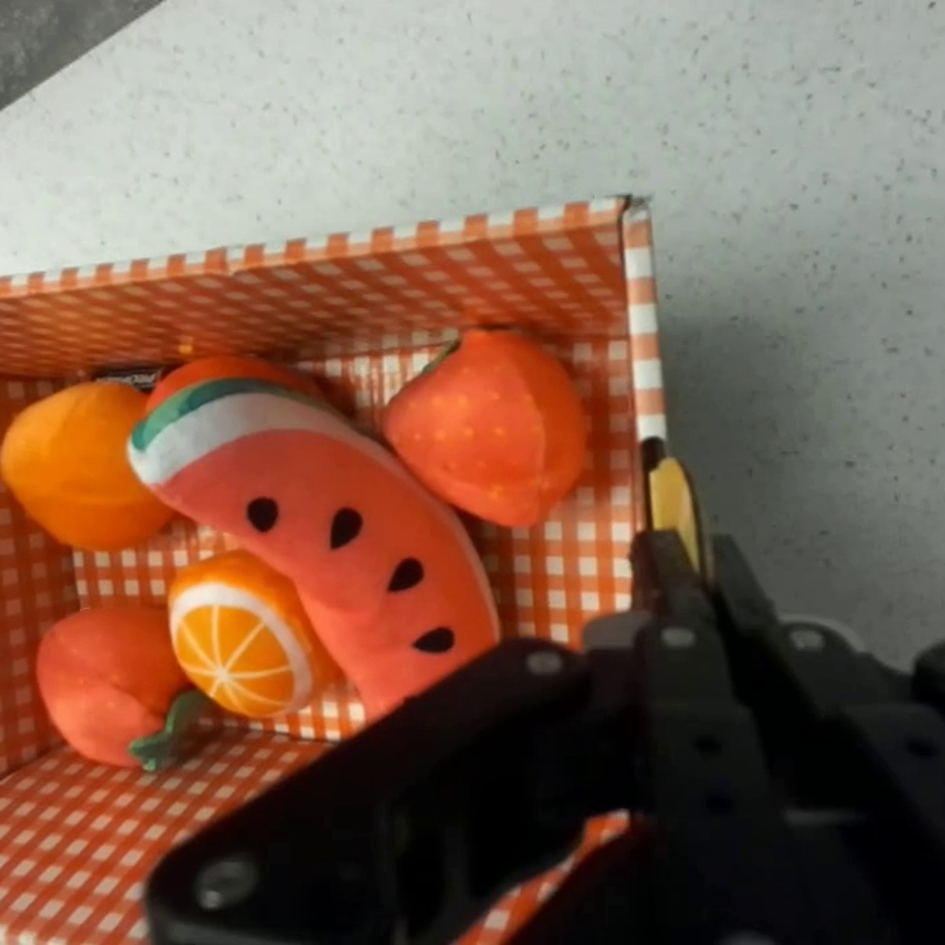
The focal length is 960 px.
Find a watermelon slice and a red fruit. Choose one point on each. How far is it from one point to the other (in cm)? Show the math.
Watermelon slice: pixel (252, 457), depth ≈ 22.9 cm
Red fruit: pixel (484, 421), depth ≈ 23.7 cm
Offset in the image plane ≈ 5.6 cm
Depth offset = 23.7 − 22.9 = 0.8 cm
Distance = √(offset in the image plane² + depth offset²) = √(5.6² + 0.8²) = 5.7 cm
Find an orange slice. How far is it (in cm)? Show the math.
Position in the image: (252, 654)
Edges: (204, 561), (282, 713)
Size in the image = √((282 − 204)² + (713 − 561)²) = 171 px
True size ≈ 5.1 cm
Depth = focal length × true size ÷ size in the image = 960 × 5.1 ÷ 171 = 28.6 cm
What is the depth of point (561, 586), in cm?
28.4
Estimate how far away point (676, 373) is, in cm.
30.1
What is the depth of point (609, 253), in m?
0.196
